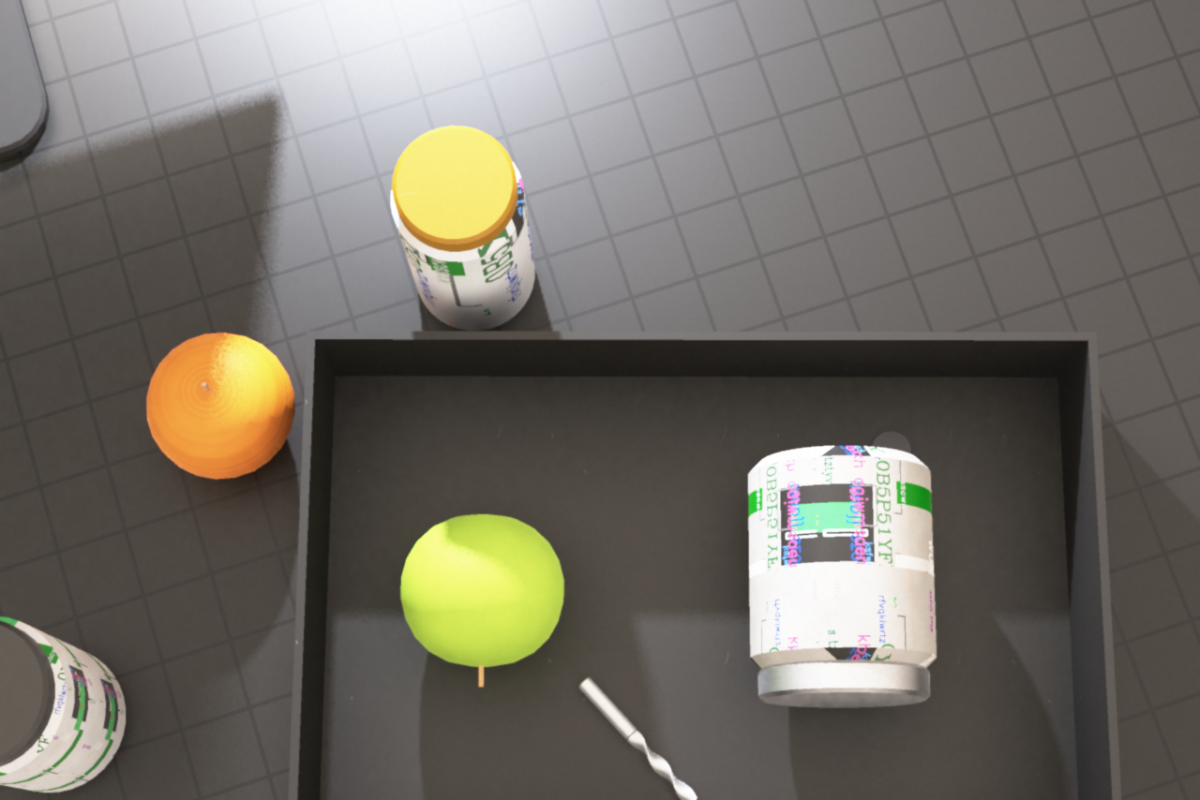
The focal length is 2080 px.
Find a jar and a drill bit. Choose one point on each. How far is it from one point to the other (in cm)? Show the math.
Jar: pixel (464, 227), depth ≈ 94.2 cm
Drill bit: pixel (634, 736), depth ≈ 102.2 cm
Difference in the image plane ≈ 25.6 cm
Depth difference = 102.2 − 94.2 = 8.0 cm
Straight-line distance = √(difference in the image plane² + depth difference²) = √(25.6² + 8.0²) = 26.8 cm
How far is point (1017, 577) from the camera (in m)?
1.044
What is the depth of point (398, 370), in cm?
106.1
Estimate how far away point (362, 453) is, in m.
1.063
